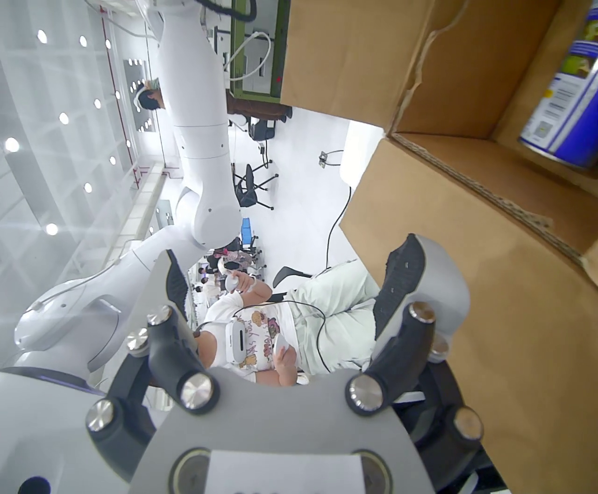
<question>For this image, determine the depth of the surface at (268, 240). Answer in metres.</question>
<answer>Approximately 3.84 m.</answer>
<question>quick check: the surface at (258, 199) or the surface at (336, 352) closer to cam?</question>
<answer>The surface at (336, 352).</answer>
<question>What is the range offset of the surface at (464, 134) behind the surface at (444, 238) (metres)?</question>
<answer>Approximately 0.07 m.</answer>
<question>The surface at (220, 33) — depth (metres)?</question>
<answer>Approximately 1.34 m.</answer>
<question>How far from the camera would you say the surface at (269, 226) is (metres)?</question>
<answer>Approximately 3.67 m.</answer>
